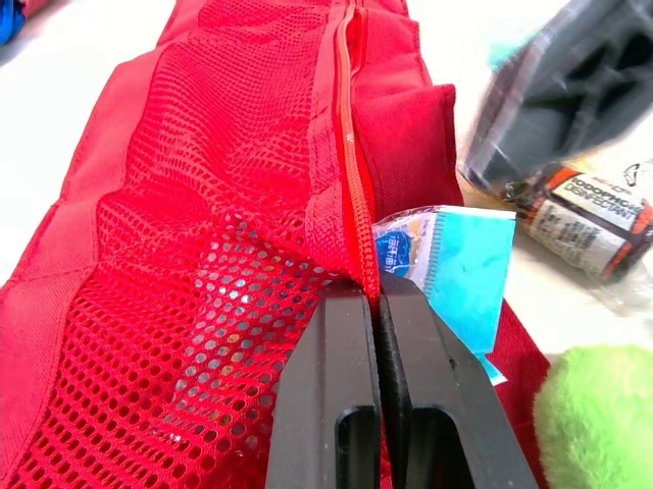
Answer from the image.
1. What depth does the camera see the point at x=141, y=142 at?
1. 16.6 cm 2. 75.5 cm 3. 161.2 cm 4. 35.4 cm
1
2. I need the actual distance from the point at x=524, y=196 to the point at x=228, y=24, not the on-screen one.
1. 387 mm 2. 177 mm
2
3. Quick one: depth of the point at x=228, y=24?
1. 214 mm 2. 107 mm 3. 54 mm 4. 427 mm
1
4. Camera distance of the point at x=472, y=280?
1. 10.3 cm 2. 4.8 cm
1
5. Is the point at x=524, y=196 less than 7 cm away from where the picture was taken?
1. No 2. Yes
1
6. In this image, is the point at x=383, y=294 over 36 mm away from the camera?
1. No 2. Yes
2
